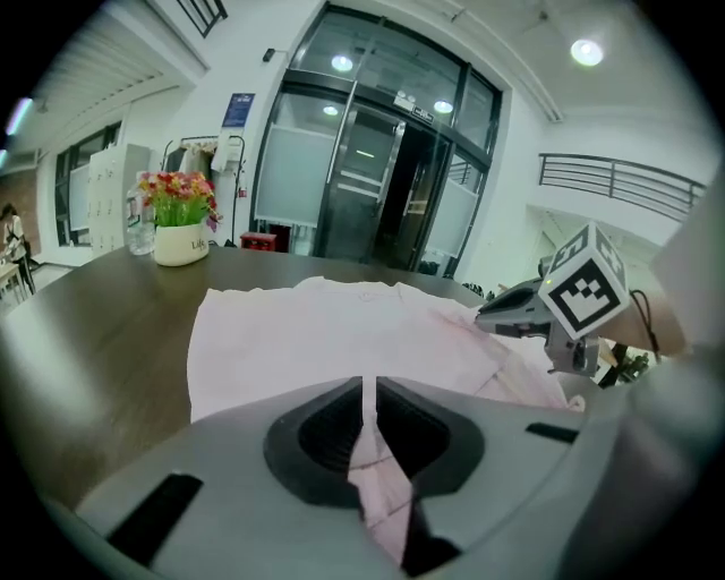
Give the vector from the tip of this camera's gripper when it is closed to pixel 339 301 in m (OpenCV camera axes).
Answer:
(-0.048, -0.038, 0.153)

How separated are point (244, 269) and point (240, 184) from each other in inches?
70.84

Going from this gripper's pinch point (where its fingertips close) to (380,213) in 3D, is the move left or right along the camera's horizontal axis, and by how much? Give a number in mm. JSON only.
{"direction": "right", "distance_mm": 200}

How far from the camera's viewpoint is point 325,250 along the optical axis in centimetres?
242.1

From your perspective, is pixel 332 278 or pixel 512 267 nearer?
pixel 332 278

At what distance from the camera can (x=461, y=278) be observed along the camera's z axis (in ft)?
9.642

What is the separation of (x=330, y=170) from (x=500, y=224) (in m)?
3.041

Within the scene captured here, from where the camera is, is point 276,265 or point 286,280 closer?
point 286,280

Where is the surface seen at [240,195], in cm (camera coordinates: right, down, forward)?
(-127.6, -99.0, 139.5)

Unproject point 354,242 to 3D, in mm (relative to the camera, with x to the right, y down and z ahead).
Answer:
(-167, -719, 2465)

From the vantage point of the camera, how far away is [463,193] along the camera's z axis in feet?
8.272

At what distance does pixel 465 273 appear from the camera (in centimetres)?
287.7

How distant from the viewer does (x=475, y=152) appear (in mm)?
2110

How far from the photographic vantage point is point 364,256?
8.516ft

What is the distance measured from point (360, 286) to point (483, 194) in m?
3.497

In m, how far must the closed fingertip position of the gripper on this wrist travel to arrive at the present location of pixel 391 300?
0.214

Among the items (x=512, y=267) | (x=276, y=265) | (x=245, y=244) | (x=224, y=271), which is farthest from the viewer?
(x=512, y=267)

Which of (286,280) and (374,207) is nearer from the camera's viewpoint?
(286,280)

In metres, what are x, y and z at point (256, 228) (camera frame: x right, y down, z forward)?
(-1.542, -0.903, 2.119)

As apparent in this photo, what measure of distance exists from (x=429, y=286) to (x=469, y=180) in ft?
10.742

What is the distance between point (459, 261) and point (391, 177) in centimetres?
195.1

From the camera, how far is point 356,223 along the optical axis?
2341 millimetres

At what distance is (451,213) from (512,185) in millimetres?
1413

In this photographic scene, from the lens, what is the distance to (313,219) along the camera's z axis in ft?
7.228

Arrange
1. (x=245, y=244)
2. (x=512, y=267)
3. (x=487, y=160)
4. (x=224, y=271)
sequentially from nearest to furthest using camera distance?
(x=224, y=271)
(x=245, y=244)
(x=487, y=160)
(x=512, y=267)

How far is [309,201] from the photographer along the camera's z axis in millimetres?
2084
